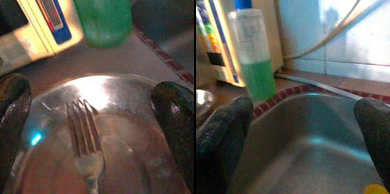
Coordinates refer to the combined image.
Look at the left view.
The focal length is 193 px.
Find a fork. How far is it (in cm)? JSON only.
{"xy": [86, 152], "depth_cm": 16.2}
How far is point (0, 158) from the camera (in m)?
0.068
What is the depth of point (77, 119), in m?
0.176
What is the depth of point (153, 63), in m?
0.206
